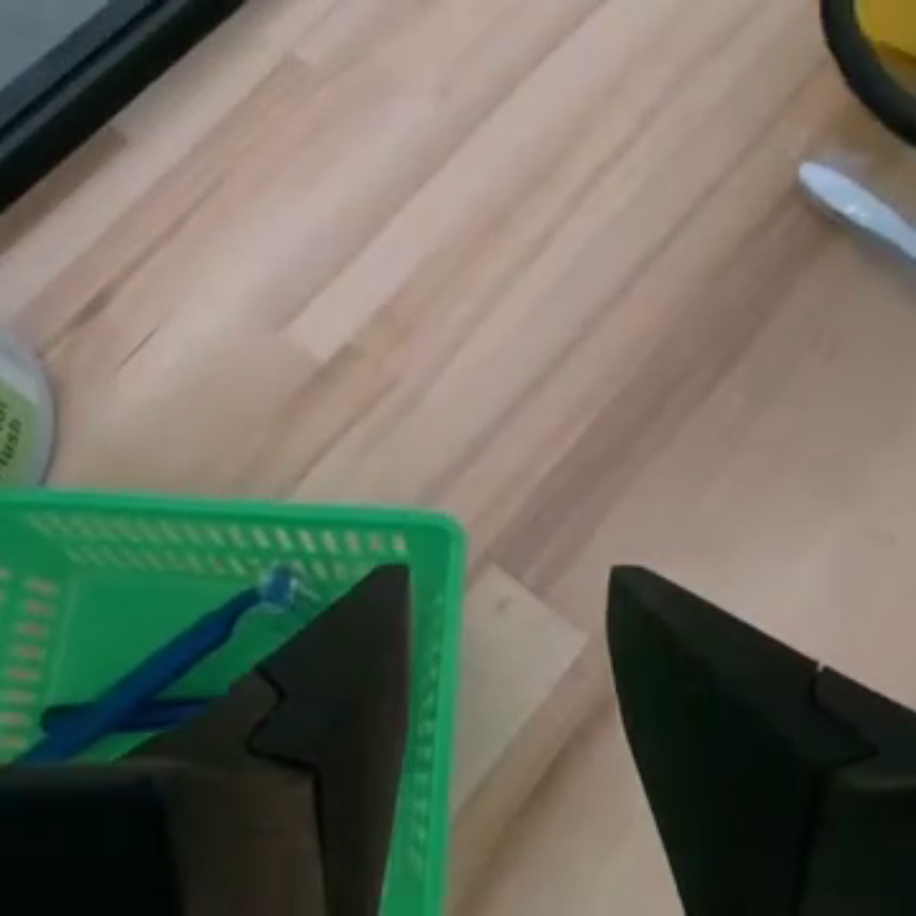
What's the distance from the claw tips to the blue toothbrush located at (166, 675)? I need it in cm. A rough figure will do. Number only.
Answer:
17
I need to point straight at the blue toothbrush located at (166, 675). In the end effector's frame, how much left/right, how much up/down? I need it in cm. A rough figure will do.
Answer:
left 9; down 9
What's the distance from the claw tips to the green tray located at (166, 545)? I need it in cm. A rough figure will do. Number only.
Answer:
17
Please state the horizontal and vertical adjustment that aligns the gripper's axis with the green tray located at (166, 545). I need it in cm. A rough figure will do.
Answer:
left 9; down 5
